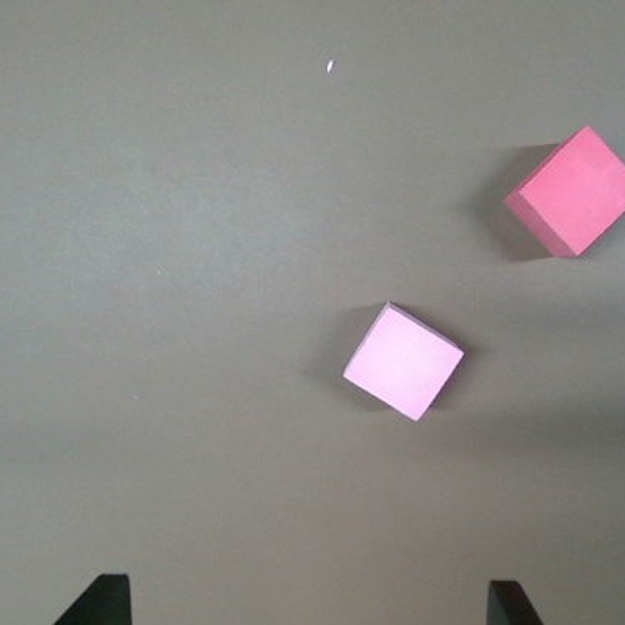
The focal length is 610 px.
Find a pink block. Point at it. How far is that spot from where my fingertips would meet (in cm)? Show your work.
Where the fingertips would meet: at (309, 612), depth ≈ 16.4 cm
Pink block: at (581, 188), depth ≈ 40.1 cm
Forward = object depth - fingertip depth = 40.1 - 16.4 = 23.7 cm
Right of the fingertips ≈ 16.6 cm
Down from the fingertips ≈ -19.1 cm
Distance = sqrt(forward^2 + right^2 + down^2) = sqrt(23.7^2 + 16.6^2 + (-19.1)^2) = 34.7 cm
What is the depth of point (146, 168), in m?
0.48
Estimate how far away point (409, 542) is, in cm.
52.2
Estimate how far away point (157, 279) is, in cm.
49.7
